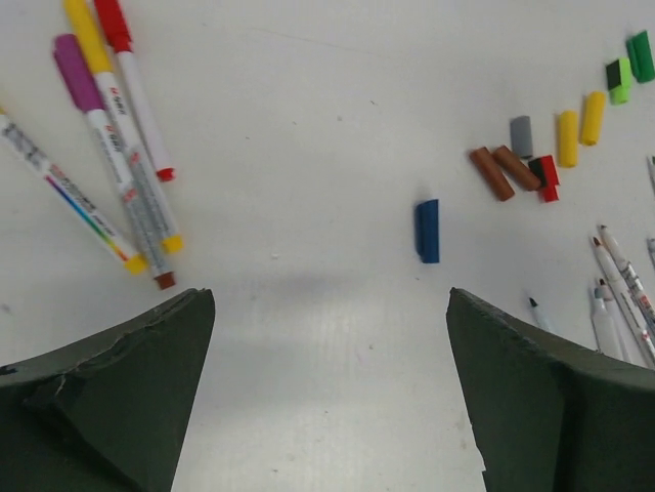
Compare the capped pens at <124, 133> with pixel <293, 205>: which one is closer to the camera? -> The capped pens at <124, 133>.
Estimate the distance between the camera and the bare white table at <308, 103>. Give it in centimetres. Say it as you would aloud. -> Twenty-five centimetres.
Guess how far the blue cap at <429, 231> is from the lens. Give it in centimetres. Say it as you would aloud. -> Twenty-six centimetres.
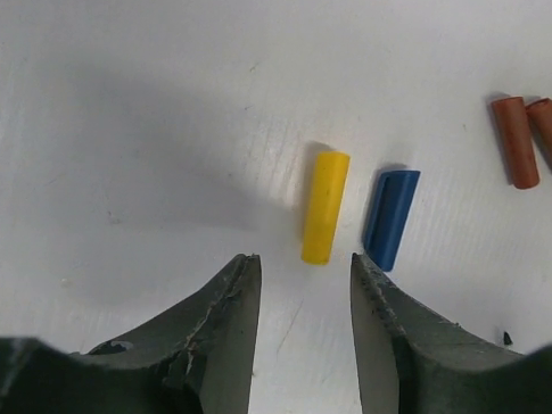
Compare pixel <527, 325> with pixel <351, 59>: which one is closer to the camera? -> Pixel <351, 59>.
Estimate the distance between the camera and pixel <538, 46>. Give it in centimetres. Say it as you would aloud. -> Eighteen centimetres.
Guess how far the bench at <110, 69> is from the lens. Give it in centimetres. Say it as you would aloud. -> Fourteen centimetres.
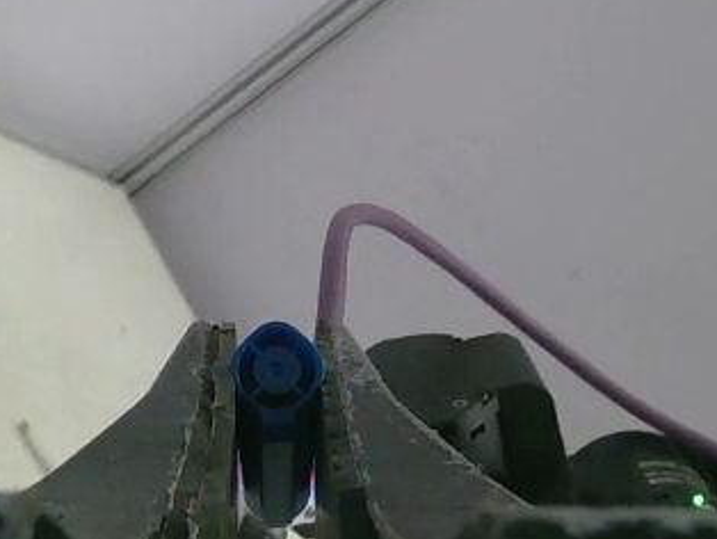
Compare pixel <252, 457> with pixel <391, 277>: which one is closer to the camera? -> Pixel <252, 457>.
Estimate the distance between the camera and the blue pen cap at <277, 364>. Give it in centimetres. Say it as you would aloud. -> Twelve centimetres.
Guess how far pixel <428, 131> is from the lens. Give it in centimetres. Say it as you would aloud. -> Ninety-one centimetres.
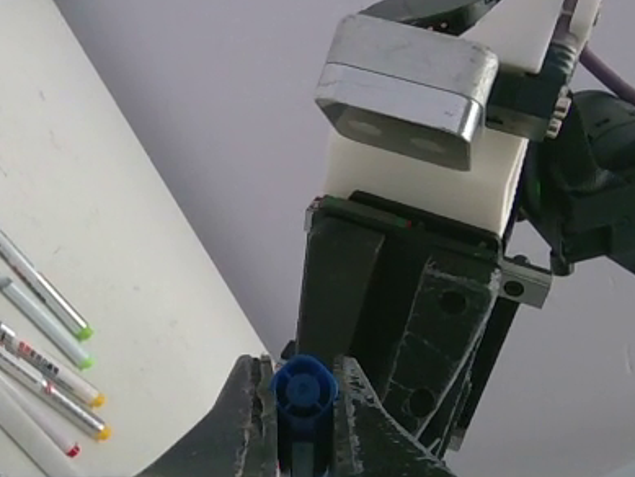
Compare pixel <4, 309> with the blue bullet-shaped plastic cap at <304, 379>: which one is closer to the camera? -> The blue bullet-shaped plastic cap at <304, 379>.
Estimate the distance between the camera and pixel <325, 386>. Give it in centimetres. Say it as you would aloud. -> Eleven centimetres.
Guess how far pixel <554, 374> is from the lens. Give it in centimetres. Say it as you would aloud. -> Seventy-one centimetres.
